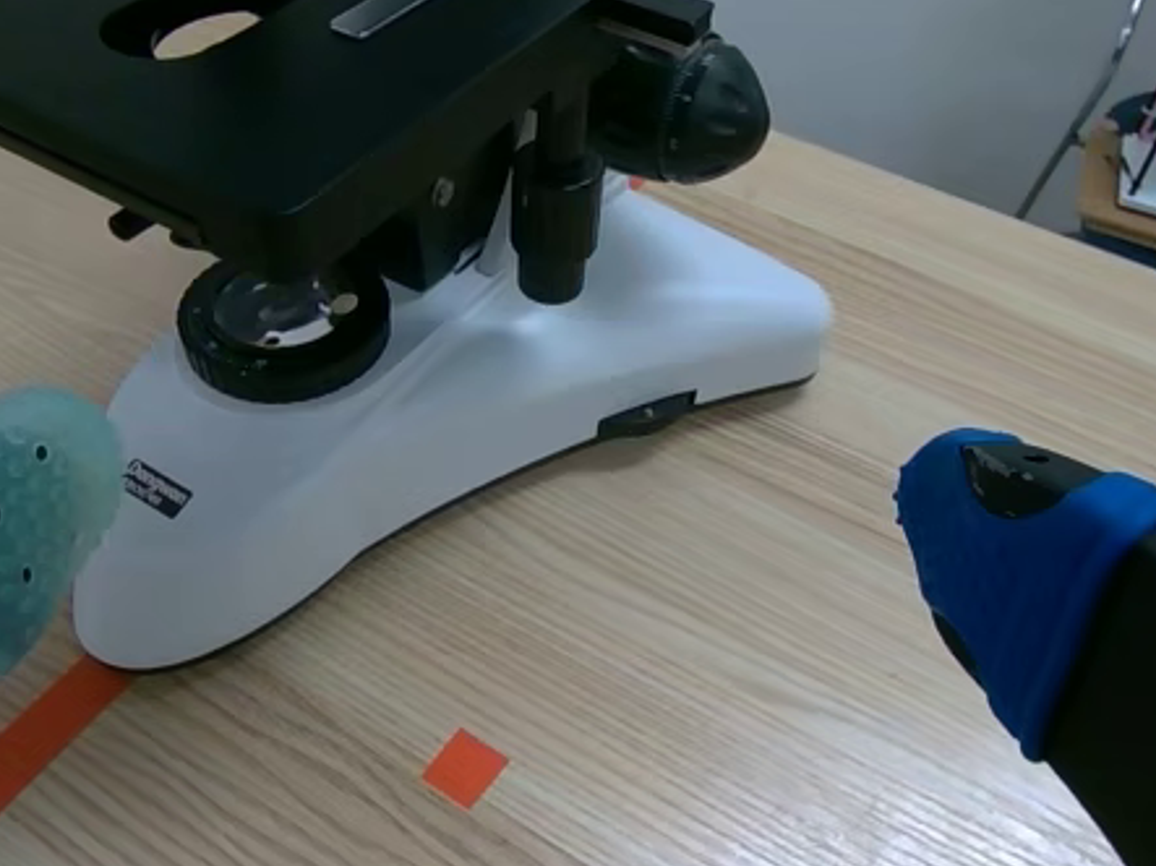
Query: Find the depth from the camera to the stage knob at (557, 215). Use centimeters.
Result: 29.8 centimeters
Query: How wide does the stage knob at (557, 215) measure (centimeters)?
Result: 2.5 centimeters
